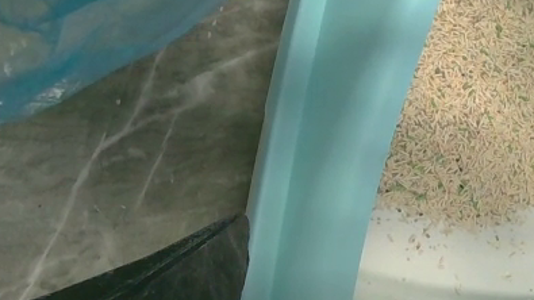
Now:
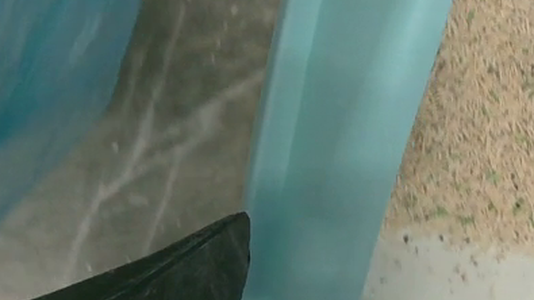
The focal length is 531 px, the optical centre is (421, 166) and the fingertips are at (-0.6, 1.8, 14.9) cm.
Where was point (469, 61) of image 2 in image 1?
[423, 61]
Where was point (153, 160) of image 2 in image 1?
[152, 117]
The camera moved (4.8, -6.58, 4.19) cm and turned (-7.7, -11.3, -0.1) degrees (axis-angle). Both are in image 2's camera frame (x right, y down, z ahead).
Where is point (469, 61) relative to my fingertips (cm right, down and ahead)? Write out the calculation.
Same point in image 1: (423, 61)
Lens distortion: small
Corrected for the turn = (423, 61) rotated by (7.7, 11.3, 0.1) degrees = (532, -19)
Shift in y = -19 - 61 = -80 px
Pixels from centre = -19 - 166 = -185 px
Depth = (focal length * move down - pixels from centre * move ahead) / shift = (531 * (-6.58) - (-185) * 4.19) / (-80) = (-3493.98 - (-775.15)) / (-80) = -2718.83 / (-80) = 34.0 cm
Right of the camera = (x - centre x) * depth / focal length = (469 - 421) * 34.0 / 531 = 3.1 cm
Down from the camera = (y - centre y) * depth / focal length = (61 - 166) * 34.0 / 531 = -6.7 cm
From the fingertips = (right, down, depth) - fingertips = (3.1, -6.7, 34.0) - (-0.6, 1.8, 14.9) = (3.7, -8.5, 19.1) cm
Would the fingertips close on that exact spot? no
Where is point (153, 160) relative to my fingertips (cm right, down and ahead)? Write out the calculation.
Same point in image 1: (152, 117)
Lens distortion: small
Corrected for the turn = (152, 117) rotated by (7.7, 11.3, 0.1) degrees = (269, 50)
Shift in x = 269 - 153 = 116 px
Pixels from centre = 269 - 421 = -152 px
Depth = (focal length * move right - pixels from centre * move ahead) / shift = (531 * 4.8 - (-152) * 4.19) / 116 = (2548.8 - (-636.88)) / 116 = 3185.68 / 116 = 27.5 cm
Right of the camera = (x - centre x) * depth / focal length = (153 - 421) * 27.5 / 531 = -13.9 cm
Down from the camera = (y - centre y) * depth / focal length = (160 - 166) * 27.5 / 531 = -0.3 cm
From the fingertips = (right, down, depth) - fingertips = (-13.9, -0.3, 27.5) - (-0.6, 1.8, 14.9) = (-13.3, -2.1, 12.6) cm
Would the fingertips close on that exact spot? no
